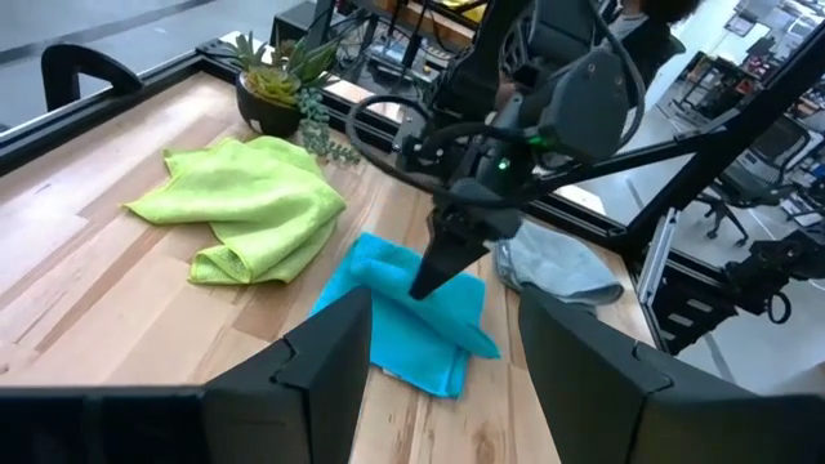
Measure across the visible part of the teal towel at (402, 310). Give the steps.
True size ≈ 18.5 cm
Opposite edges: (332, 275), (498, 358)
Size in the image = √((498 − 332)² + (358 − 275)²) = 186 px
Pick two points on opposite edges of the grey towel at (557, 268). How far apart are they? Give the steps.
True size ≈ 18.9 cm
Opposite edges: (495, 246), (621, 291)
Size in the image = √((621 − 495)² + (291 − 246)²) = 134 px
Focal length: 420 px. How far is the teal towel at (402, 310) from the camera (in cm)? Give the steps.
Depth = focal length × true size ÷ size in the image = 420 × 18.5 ÷ 186 = 41.8 cm
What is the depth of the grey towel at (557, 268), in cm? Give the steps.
Depth = focal length × true size ÷ size in the image = 420 × 18.9 ÷ 134 = 59.2 cm
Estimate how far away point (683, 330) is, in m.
0.764
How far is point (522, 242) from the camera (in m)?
0.572
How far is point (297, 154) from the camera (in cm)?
49.8
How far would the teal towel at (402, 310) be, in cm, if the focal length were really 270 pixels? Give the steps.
Depth = focal length × true size ÷ size in the image = 270 × 18.5 ÷ 186 = 26.9 cm
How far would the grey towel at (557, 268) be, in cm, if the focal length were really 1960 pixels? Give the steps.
Depth = focal length × true size ÷ size in the image = 1960 × 18.9 ÷ 134 = 276.4 cm
